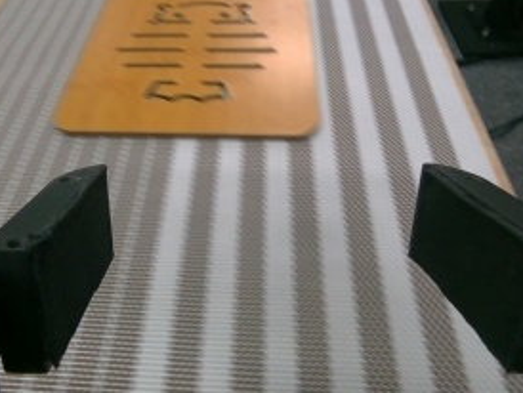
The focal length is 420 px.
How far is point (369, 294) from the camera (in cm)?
15.8
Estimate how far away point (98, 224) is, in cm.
8.4
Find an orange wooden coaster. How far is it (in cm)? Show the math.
Position in the image: (193, 62)
Edges: (79, 62), (313, 62)
Size in pixels = 313 - 79 = 234 px
Physical size ≈ 14.0 cm
Distance from the camera = focal length · physical size / size in pixels = 420 · 14.0 / 234 = 25.1 cm
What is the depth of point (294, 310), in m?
0.156
